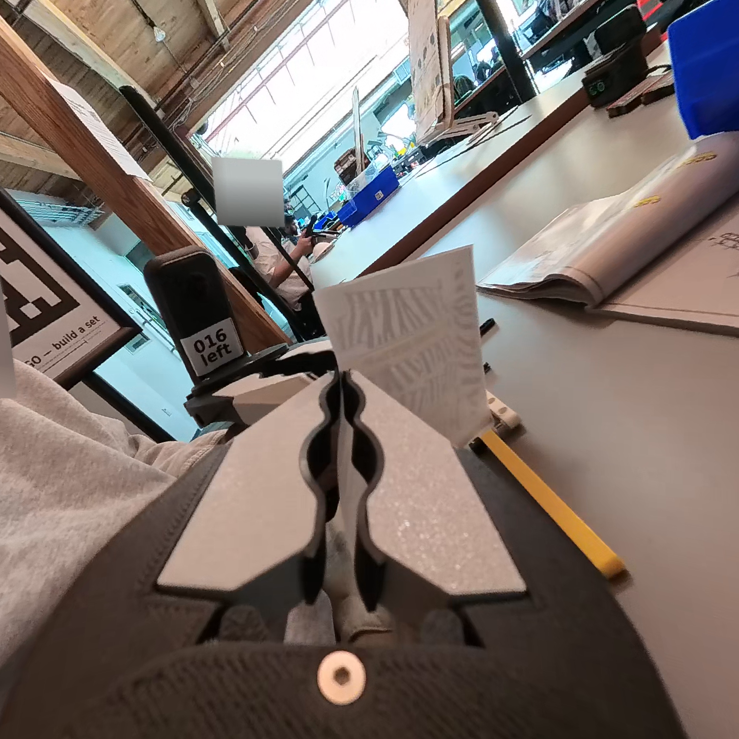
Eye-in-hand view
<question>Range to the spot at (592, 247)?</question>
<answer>279 millimeters.</answer>
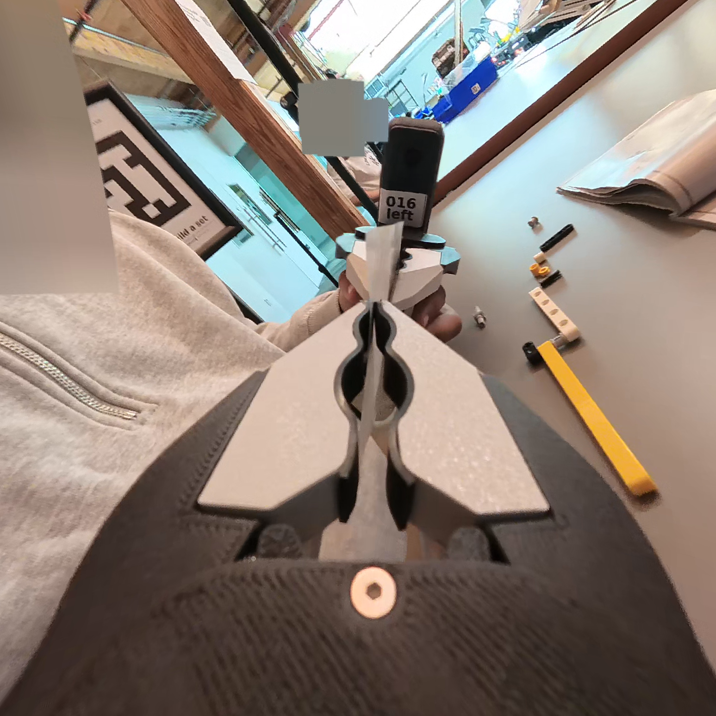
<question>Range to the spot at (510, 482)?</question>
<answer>69 millimeters.</answer>
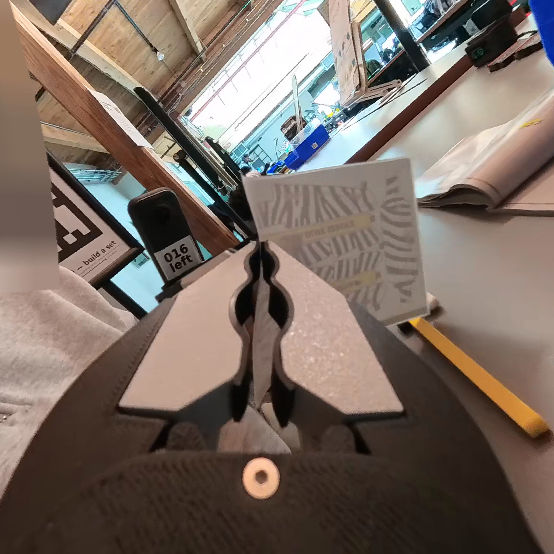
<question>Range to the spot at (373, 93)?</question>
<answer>1220 millimeters.</answer>
